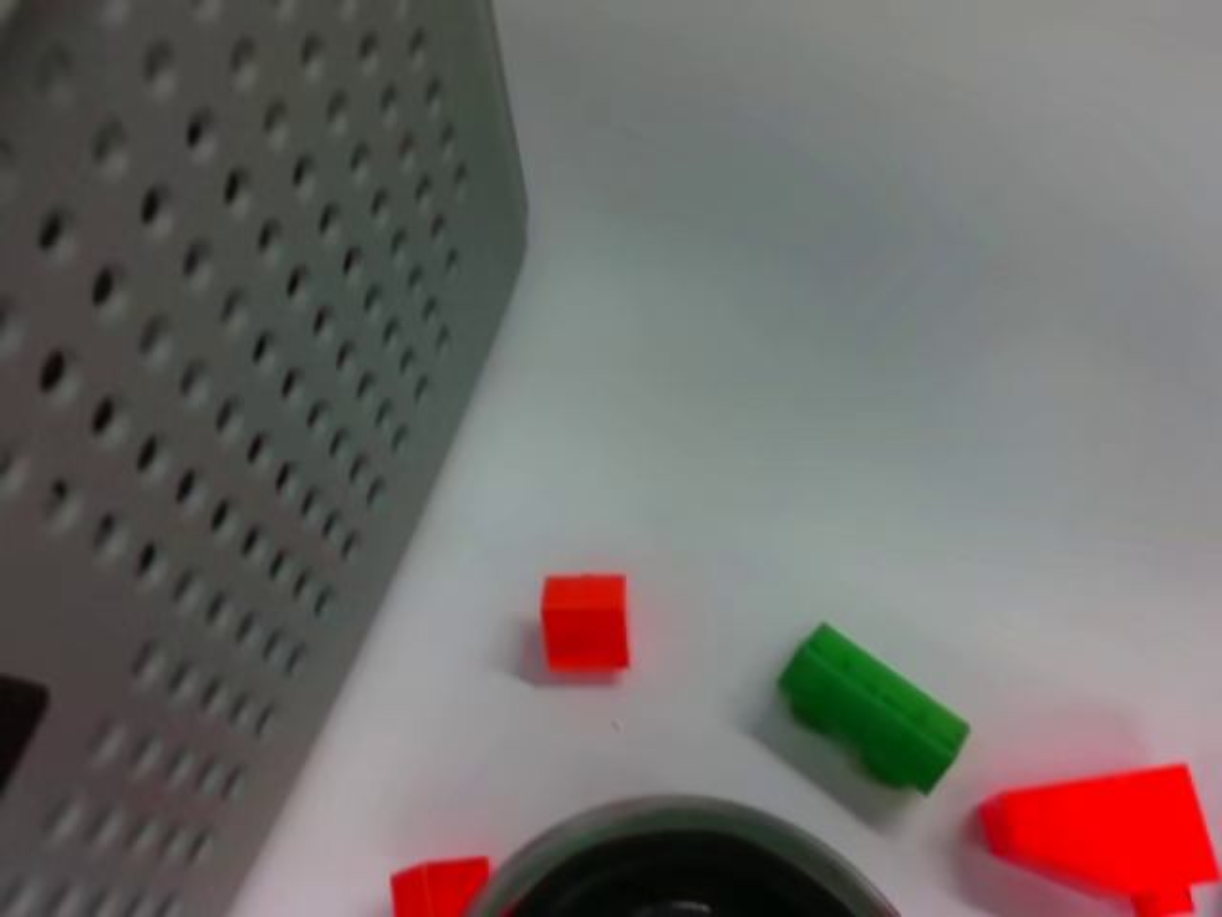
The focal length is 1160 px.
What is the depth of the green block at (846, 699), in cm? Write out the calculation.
Actual size: about 3.1 cm
Edges: (790, 660), (945, 770)
Size in pixels = sqrt((945 - 790)^2 + (770 - 660)^2) = 190 px
Distance = focal length * actual size / size in pixels = 1160 * 3.1 / 190 = 18.9 cm
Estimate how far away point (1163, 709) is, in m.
0.210
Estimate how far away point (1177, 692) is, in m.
0.211
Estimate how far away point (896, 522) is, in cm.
22.8
